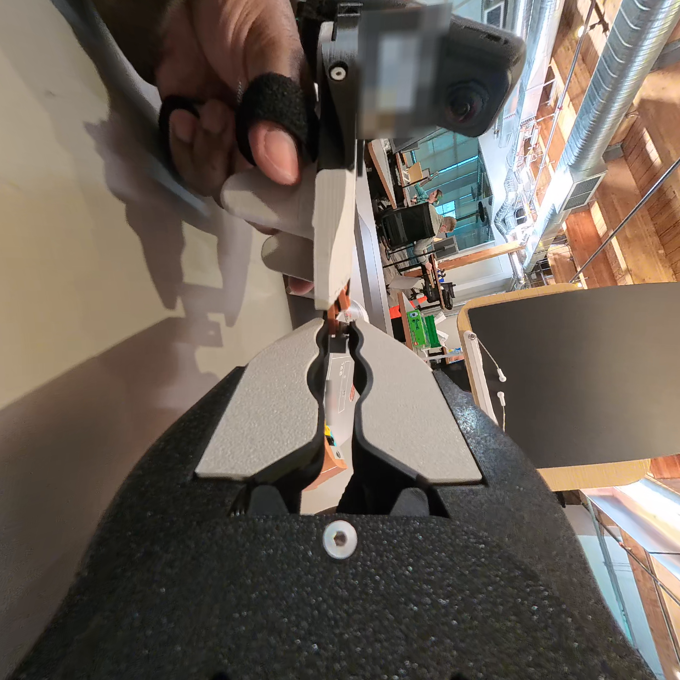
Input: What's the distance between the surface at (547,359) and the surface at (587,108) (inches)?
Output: From the surface at (547,359) to the surface at (587,108) it is 156.9 in.
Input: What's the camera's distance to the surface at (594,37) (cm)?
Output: Measured from the camera, the surface at (594,37) is 369.4 cm away.
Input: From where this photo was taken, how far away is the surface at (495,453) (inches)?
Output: The camera sees the surface at (495,453) at a depth of 2.8 in.
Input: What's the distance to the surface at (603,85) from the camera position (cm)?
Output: The camera sees the surface at (603,85) at a depth of 258.6 cm.
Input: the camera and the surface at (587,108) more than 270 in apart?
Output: no
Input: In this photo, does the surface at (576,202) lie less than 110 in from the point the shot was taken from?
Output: no
